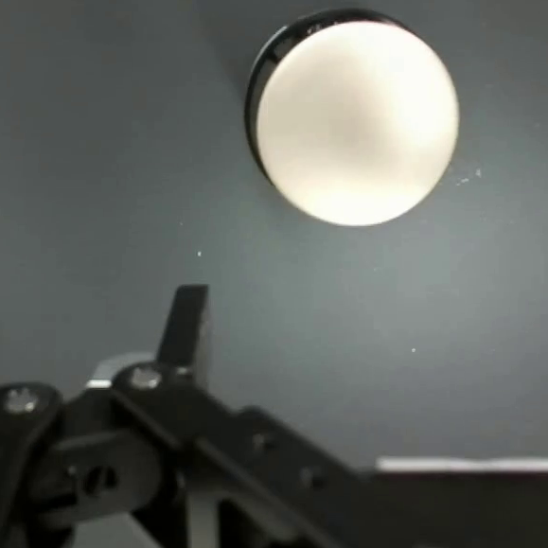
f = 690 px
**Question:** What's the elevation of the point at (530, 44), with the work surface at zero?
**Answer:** around 0.0 inches

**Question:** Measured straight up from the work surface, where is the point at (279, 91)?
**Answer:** around 4.6 inches

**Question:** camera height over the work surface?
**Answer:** around 11.9 inches

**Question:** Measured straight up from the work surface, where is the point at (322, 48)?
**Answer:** around 4.6 inches

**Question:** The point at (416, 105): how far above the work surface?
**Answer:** around 4.7 inches

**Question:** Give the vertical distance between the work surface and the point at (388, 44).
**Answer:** around 4.7 inches

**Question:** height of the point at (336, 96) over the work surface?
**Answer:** around 4.7 inches

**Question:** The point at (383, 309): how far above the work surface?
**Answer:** around 0.0 inches

